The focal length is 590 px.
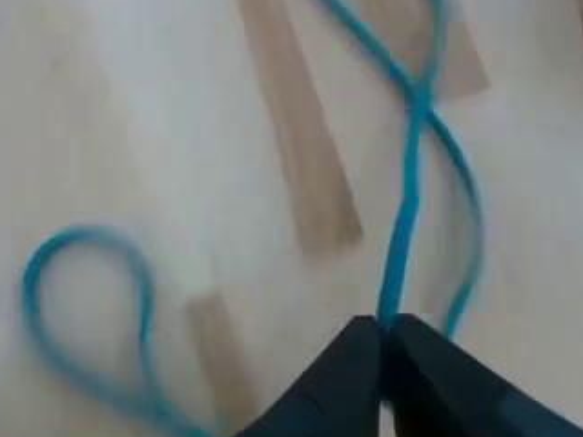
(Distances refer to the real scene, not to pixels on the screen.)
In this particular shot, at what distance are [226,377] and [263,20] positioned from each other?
0.083 m

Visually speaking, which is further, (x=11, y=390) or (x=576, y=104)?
(x=576, y=104)

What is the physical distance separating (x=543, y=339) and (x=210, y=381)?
0.254 ft

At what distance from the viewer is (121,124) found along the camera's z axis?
0.134m

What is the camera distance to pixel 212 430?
0.123m

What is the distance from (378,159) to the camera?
0.139 m

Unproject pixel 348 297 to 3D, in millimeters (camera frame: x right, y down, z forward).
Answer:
(13, 18, 132)

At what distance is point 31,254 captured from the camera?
12.7cm

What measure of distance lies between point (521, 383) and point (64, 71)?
125mm

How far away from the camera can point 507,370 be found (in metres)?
0.132

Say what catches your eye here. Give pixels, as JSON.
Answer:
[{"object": "teal band", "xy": [416, 104]}]

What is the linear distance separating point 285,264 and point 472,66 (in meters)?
0.069

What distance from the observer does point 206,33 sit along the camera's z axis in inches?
5.52

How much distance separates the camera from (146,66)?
137 mm

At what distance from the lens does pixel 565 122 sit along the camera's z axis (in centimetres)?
14.6

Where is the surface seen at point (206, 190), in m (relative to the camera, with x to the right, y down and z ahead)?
(-0.019, -0.006, 0.133)
